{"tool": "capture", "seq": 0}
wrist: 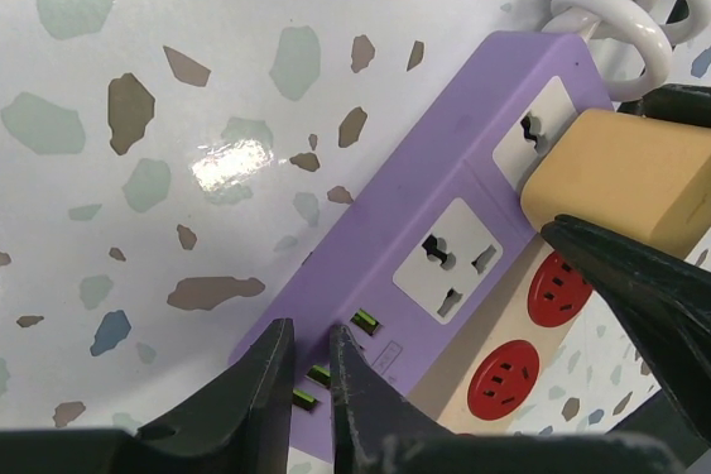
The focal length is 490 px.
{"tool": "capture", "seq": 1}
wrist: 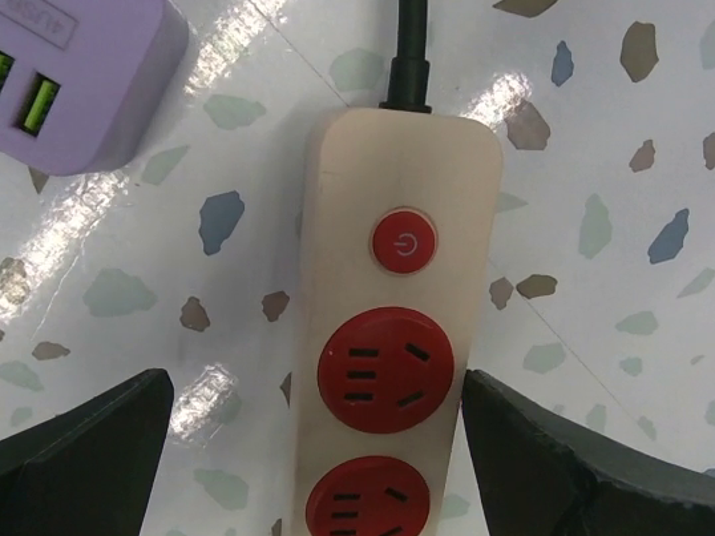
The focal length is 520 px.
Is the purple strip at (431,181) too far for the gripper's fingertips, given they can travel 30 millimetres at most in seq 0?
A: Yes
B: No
A
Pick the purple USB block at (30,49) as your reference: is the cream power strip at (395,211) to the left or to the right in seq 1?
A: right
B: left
A
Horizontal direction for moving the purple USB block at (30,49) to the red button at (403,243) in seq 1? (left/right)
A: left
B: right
B
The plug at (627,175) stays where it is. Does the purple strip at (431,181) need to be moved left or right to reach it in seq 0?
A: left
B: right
B
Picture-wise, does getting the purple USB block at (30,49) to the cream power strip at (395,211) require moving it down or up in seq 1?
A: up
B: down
B
